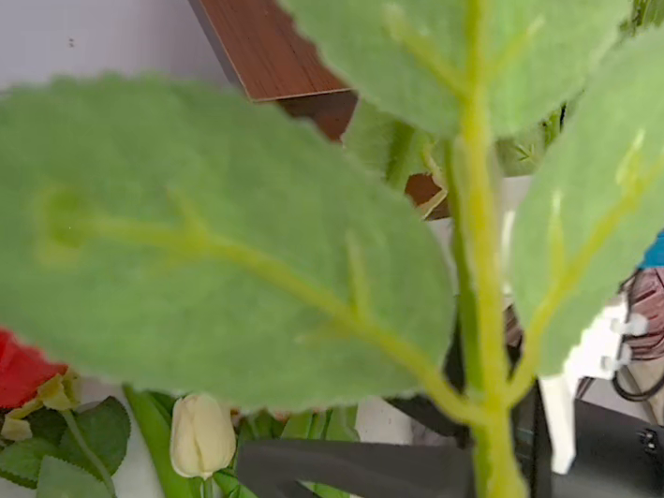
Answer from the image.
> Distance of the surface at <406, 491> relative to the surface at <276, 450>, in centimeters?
Looks like 4.8 centimeters.
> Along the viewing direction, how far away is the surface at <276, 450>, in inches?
The depth is 8.8 inches.
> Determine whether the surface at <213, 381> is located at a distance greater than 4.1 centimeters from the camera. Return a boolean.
True
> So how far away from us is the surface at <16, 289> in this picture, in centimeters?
It's 6.9 centimeters away.
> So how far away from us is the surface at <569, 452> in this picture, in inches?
I'd estimate 8.3 inches.
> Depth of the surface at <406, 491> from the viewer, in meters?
Somewhere near 0.196 meters.
